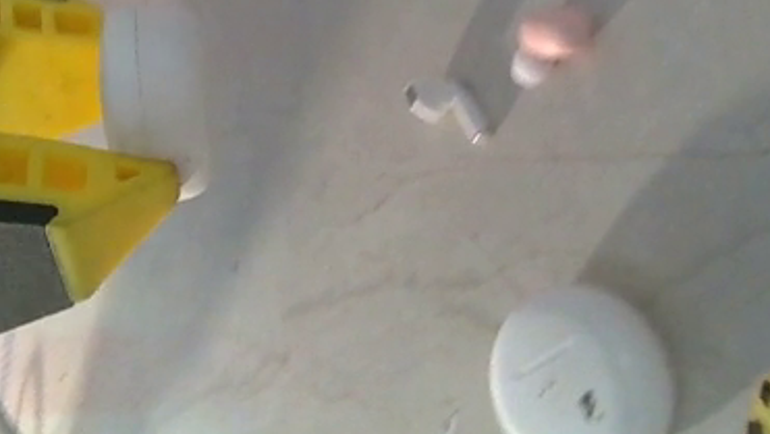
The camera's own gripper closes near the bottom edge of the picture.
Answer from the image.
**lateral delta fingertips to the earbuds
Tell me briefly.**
From here, 0.059 m to the right.

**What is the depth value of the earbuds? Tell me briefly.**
Its depth is about 0.235 m.

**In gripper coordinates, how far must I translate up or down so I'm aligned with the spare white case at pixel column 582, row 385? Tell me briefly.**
The gripper should go 0.076 m down.

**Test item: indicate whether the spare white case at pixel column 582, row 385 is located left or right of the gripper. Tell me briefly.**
Right, no doubt.

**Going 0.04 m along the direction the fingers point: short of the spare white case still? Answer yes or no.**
yes

